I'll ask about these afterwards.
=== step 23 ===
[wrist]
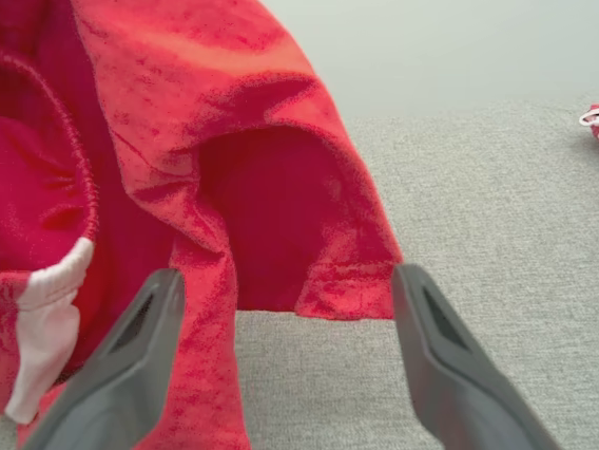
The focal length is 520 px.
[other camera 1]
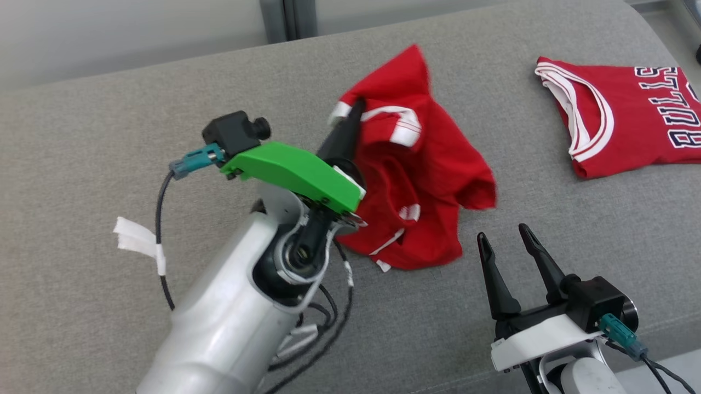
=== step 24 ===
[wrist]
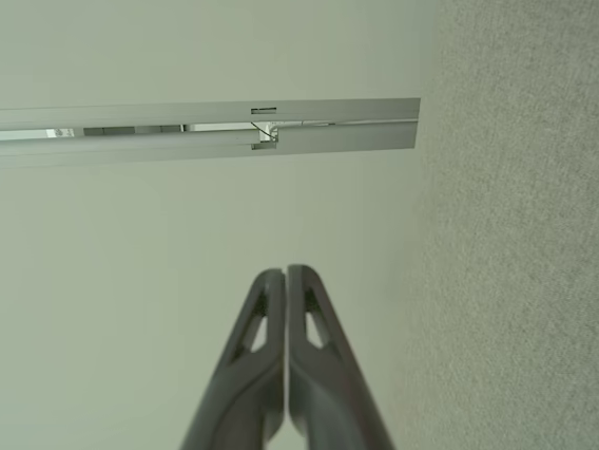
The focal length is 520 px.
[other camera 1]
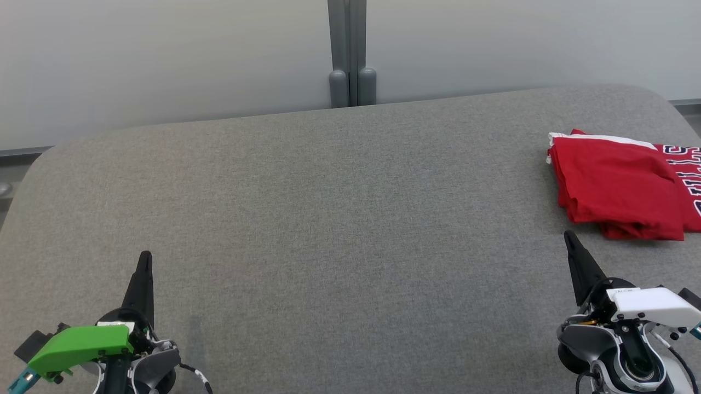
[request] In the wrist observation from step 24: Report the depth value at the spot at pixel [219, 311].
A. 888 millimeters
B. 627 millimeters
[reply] A
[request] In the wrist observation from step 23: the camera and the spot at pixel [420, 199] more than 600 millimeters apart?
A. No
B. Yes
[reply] A
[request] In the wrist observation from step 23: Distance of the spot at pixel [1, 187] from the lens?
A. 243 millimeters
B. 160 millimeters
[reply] B
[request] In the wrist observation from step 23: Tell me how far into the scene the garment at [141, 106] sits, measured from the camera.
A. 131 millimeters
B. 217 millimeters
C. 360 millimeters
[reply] A
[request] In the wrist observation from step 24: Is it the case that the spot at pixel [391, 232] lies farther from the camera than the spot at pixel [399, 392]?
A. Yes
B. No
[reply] A
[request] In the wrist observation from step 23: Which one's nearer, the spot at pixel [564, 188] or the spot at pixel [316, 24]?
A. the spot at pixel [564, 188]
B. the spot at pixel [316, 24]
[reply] A
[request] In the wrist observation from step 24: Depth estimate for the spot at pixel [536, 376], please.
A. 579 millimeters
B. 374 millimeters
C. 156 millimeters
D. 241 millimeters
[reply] D
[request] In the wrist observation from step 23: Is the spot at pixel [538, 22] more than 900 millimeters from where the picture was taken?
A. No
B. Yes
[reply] A
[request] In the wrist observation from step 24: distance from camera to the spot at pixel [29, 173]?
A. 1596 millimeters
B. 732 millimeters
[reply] B
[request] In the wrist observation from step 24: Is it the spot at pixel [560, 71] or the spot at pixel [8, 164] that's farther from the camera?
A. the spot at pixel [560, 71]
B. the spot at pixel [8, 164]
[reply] B
